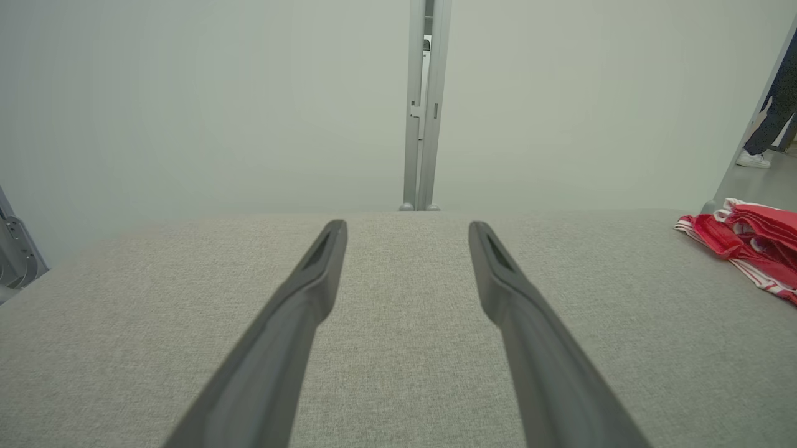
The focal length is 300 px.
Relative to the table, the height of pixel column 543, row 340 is 16.3 centimeters.
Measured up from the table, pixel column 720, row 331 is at 0.0 centimeters.
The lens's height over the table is 21.8 centimeters.
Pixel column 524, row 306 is 16.3 centimeters above the table.
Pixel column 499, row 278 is 16.4 centimeters above the table.
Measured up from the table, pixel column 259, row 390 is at 16.2 centimeters.
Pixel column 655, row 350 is 0.0 centimeters above the table.
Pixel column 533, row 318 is 16.3 centimeters above the table.
